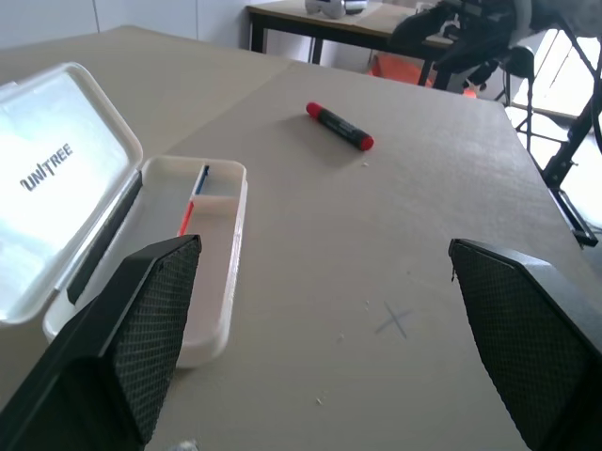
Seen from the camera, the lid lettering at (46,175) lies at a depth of 0.21 m.
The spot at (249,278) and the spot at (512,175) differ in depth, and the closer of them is the spot at (249,278).
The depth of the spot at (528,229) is 0.32 m.
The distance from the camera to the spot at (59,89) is 0.23 m.
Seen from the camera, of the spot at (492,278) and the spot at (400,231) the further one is the spot at (400,231).
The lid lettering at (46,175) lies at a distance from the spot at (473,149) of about 0.44 m.
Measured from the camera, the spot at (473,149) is 0.46 m away.
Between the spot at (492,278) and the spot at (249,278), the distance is 0.17 m.
